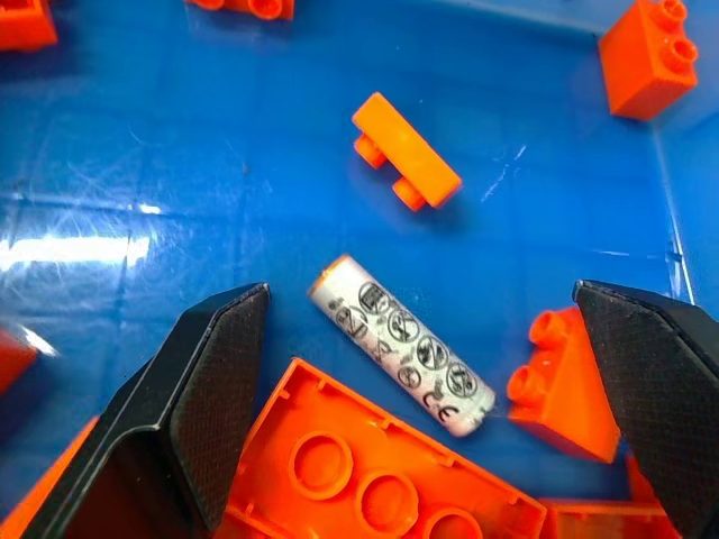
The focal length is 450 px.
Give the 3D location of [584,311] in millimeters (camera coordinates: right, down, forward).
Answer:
(53, 10, 102)

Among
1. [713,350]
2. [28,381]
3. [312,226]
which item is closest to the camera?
[713,350]

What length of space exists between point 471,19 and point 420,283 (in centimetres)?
9.6

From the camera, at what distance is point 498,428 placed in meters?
0.11

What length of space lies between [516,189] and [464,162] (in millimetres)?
18

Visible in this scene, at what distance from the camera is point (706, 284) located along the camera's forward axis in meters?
0.13

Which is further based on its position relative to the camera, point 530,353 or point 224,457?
point 530,353

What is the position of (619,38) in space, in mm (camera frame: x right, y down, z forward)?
(89, -78, 147)

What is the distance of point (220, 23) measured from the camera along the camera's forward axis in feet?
0.42

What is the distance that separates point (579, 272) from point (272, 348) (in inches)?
3.51

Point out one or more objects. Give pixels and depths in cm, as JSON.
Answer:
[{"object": "flat orange plastic block", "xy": [371, 471], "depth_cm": 9.4}, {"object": "small silver-grey cylindrical battery", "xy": [400, 358], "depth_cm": 10.1}]

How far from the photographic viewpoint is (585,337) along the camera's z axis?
10.3 cm

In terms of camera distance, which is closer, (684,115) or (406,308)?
(406,308)

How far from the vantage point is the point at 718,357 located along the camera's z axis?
2.54 inches

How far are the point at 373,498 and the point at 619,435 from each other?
0.06 metres

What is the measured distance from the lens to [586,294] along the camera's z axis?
3.84 inches

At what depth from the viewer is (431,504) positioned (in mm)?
96

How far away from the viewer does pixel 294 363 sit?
9.8 centimetres
